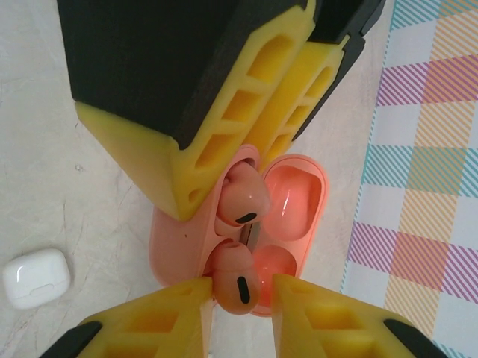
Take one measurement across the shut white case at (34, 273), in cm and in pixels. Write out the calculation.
Physical span ≈ 4.4 cm
Opposite edges: (28, 254), (45, 303)
Span in the image = √((45 - 28)² + (303 - 254)²) = 52 px
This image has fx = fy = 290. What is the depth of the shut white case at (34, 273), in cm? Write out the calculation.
Depth = focal length × physical span / span in the image = 290 × 4.4 / 52 = 24.5 cm
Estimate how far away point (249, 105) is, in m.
0.068
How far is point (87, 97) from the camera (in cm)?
6.7
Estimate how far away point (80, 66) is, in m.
0.066
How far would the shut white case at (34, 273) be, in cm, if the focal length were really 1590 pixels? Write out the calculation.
Depth = focal length × physical span / span in the image = 1590 × 4.4 / 52 = 134.5 cm
